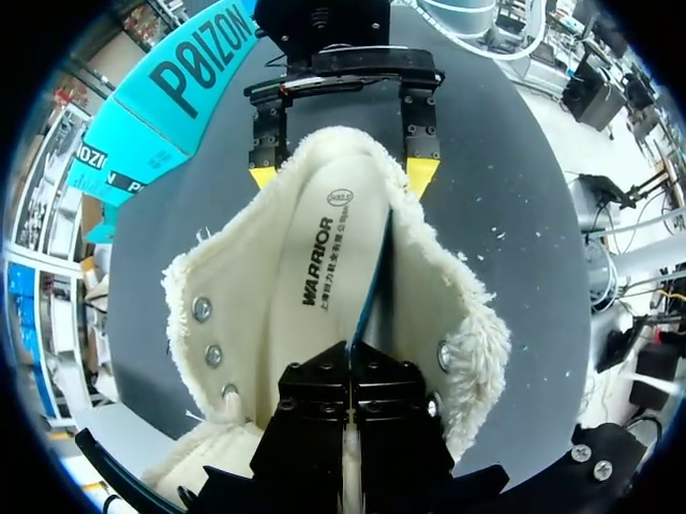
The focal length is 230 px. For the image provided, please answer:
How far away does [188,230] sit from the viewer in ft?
0.623

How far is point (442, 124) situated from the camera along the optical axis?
6.32 inches

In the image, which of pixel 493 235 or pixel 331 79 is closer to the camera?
pixel 331 79

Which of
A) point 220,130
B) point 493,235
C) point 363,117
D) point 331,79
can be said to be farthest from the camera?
point 220,130

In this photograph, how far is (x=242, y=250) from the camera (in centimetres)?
9.1

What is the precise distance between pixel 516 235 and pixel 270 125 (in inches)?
7.57

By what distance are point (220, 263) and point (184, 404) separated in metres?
0.219

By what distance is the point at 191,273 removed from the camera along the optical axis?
0.200 ft

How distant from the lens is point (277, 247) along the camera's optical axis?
0.126m

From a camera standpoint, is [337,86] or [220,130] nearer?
[337,86]

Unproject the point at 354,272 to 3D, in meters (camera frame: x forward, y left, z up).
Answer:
(0.123, -0.001, -0.004)

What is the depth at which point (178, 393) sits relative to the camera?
163 mm

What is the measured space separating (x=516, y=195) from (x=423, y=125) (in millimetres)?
95

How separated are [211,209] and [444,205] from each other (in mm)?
208

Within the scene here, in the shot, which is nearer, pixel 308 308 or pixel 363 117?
pixel 308 308

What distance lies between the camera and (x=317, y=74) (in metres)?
0.110

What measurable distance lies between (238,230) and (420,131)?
11.7 centimetres

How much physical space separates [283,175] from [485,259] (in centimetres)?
14.2

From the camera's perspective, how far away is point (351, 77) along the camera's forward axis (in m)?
0.114

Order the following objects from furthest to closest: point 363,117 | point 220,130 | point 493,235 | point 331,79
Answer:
point 220,130
point 363,117
point 493,235
point 331,79

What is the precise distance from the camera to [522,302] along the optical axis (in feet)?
0.422

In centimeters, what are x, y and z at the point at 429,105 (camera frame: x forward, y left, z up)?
(11.3, -4.9, 10.3)

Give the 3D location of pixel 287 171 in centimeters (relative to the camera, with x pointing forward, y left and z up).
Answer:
(12.3, 3.9, 5.6)
